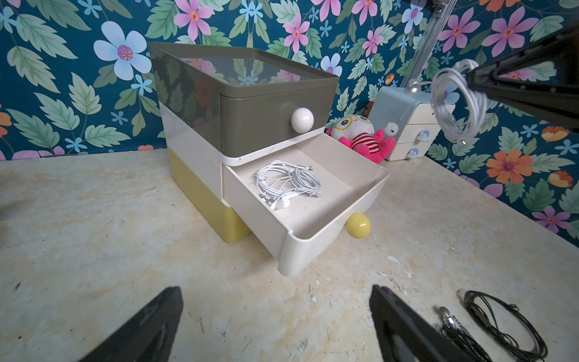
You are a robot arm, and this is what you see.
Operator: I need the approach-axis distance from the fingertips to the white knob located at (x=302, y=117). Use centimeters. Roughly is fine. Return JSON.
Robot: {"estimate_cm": 19}
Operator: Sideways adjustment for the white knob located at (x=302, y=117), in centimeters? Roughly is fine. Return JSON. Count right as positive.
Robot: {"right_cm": 3}
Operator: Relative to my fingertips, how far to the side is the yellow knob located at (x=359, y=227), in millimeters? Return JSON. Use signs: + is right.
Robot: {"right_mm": 88}
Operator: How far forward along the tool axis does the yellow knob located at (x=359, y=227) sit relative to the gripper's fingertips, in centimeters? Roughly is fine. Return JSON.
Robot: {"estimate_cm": 12}
